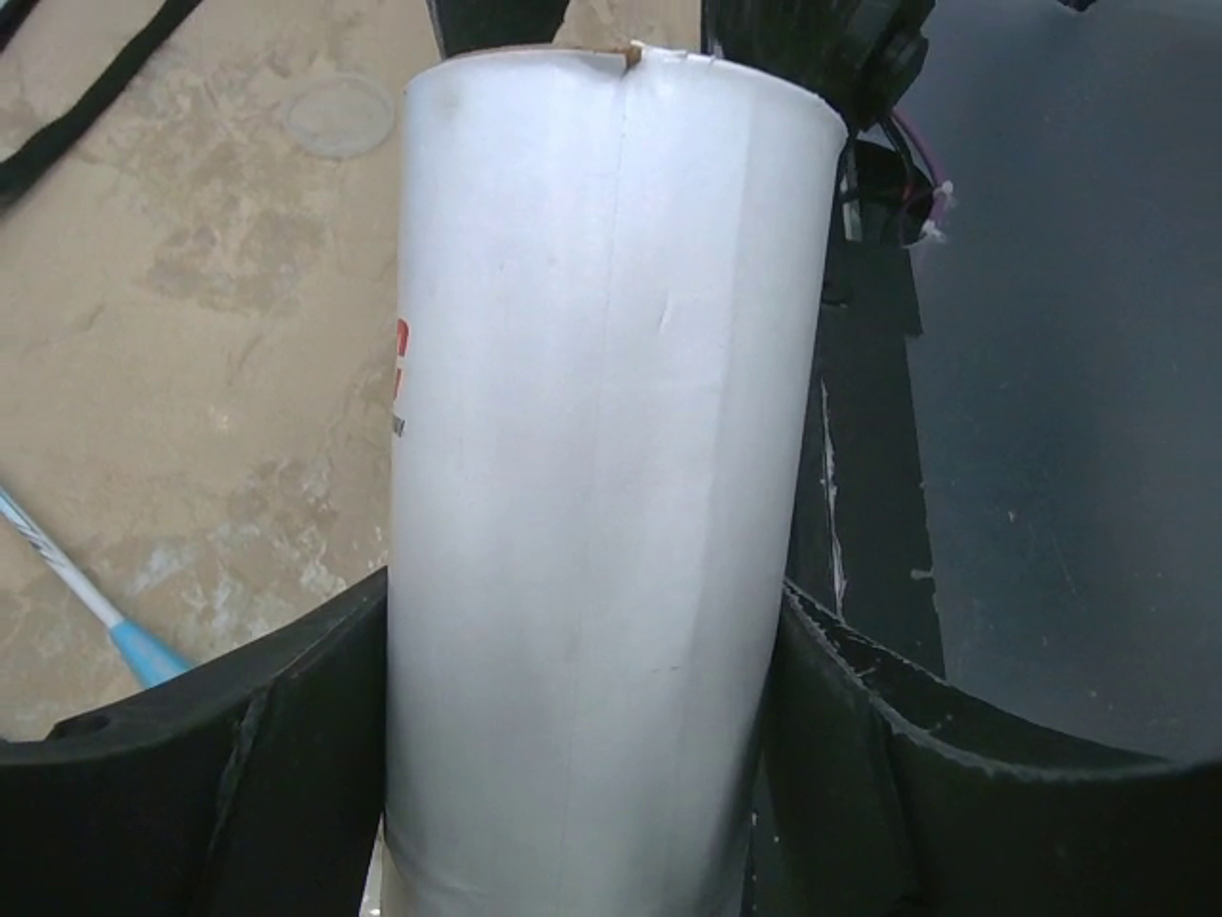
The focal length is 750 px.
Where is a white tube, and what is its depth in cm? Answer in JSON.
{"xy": [613, 234], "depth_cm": 8.3}
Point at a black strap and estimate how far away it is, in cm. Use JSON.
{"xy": [52, 138], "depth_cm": 41.4}
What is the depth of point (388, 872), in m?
0.11
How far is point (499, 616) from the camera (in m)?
0.09
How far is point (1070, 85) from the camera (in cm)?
55.3
